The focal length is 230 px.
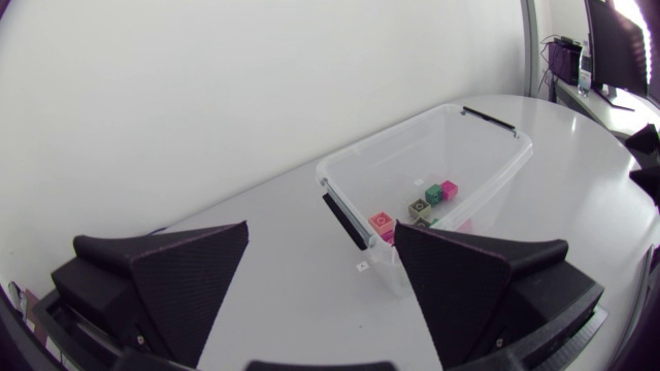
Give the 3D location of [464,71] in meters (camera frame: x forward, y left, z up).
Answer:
(0.755, -0.581, 0.389)

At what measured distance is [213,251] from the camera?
0.072 m

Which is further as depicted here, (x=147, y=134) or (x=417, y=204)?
(x=147, y=134)

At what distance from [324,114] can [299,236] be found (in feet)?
1.130

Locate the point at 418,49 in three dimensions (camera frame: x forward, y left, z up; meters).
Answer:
(0.646, -0.319, 0.386)

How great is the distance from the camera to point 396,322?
26.7 cm

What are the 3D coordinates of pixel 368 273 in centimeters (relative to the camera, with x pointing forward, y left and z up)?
(34.8, -7.9, -17.2)

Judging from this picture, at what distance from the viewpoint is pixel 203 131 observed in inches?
21.21

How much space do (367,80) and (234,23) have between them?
39.9 centimetres

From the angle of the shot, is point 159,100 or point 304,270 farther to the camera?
point 159,100

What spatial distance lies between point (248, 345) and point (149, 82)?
594 mm

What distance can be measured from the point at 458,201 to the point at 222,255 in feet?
1.484

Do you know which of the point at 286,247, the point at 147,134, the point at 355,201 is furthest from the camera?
the point at 147,134

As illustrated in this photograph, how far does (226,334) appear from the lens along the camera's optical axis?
303mm

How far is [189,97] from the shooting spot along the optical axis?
0.487 meters

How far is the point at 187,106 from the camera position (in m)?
0.495

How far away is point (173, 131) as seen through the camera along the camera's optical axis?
506mm

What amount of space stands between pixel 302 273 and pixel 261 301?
0.298 feet

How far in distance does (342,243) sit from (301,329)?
0.175 m

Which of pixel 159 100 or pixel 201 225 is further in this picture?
pixel 201 225

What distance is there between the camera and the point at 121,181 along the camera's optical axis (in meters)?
0.492

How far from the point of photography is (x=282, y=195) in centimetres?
58.5

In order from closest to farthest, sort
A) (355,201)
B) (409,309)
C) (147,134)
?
(409,309)
(355,201)
(147,134)
